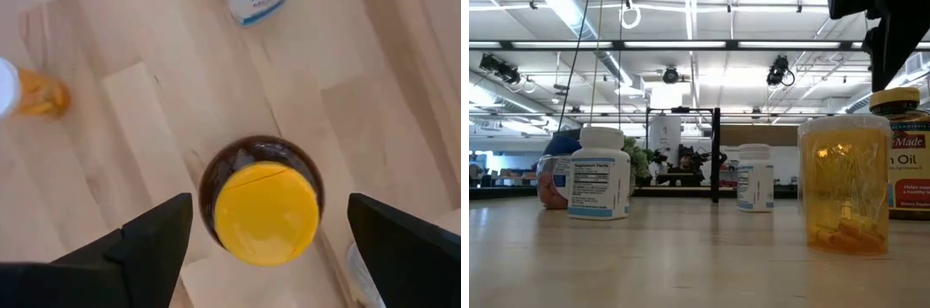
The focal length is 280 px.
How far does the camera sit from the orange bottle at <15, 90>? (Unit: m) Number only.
0.187
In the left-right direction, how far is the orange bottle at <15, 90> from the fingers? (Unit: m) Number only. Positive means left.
0.168
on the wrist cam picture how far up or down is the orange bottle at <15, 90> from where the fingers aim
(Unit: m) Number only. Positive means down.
-0.032
